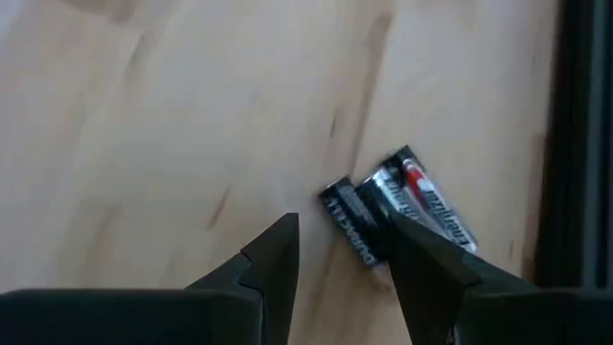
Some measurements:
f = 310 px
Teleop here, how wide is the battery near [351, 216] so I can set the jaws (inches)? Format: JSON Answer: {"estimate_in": 0.5}
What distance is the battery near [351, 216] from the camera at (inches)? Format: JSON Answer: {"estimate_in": 4.4}
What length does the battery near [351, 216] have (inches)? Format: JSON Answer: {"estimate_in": 1.2}
